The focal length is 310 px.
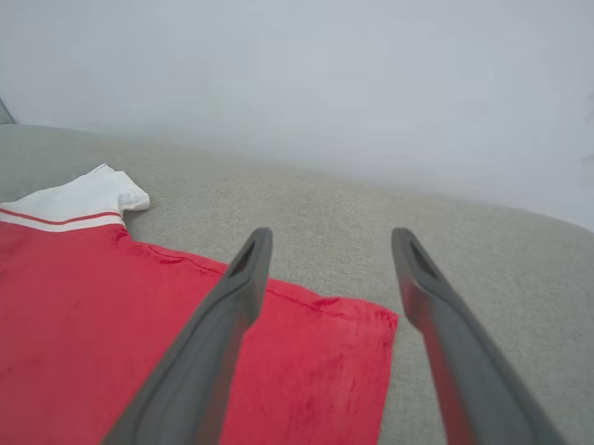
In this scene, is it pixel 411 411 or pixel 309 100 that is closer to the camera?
pixel 411 411

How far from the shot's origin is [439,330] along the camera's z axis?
0.07 m

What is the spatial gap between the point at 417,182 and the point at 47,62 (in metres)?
0.89

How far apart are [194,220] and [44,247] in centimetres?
14.5

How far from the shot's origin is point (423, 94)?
0.48 metres

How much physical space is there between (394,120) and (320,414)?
1.564ft

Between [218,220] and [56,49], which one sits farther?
[56,49]

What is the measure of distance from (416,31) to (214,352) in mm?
518

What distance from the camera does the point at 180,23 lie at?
55.3 cm

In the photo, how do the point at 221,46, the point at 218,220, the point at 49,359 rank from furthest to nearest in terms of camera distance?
the point at 221,46 → the point at 218,220 → the point at 49,359

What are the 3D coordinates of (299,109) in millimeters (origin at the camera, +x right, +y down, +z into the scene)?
(4, -216, 576)

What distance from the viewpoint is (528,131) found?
17.95 inches

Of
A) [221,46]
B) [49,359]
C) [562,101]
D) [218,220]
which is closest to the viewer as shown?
[49,359]

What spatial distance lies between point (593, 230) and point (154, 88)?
935 millimetres

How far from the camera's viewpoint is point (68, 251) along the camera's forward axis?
1.029ft

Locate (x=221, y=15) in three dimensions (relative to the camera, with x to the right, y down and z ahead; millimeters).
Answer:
(-128, -354, 519)

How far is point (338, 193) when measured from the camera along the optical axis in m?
0.40

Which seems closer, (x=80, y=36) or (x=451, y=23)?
(x=451, y=23)

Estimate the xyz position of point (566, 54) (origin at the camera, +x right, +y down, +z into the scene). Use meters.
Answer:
(0.380, -0.240, 0.377)

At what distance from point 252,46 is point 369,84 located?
0.22 m

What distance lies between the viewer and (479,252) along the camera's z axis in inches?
12.23

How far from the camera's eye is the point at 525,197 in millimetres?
524

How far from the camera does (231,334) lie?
75 mm
